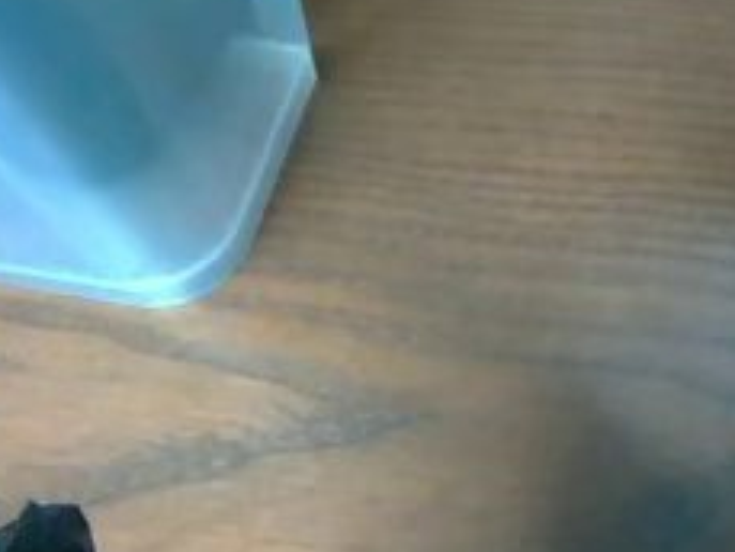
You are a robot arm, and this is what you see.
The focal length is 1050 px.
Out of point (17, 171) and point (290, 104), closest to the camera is point (17, 171).
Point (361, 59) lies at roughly 263 mm from the camera.
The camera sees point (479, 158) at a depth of 243 mm.
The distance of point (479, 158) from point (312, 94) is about 46 mm.
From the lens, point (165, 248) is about 227 mm away.
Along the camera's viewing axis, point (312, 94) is 261 mm out.
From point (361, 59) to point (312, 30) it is 17 mm.
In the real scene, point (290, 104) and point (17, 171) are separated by 77 mm, point to point.
